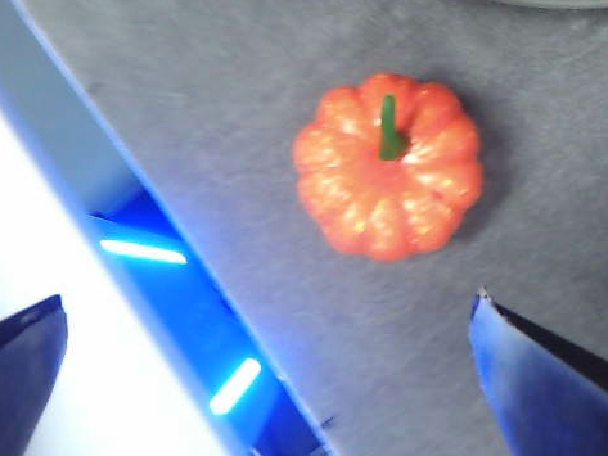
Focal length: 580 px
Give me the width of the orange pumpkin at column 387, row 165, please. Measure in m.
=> approximately 0.074 metres
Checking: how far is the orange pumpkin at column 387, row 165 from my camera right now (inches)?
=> approximately 9.5 inches
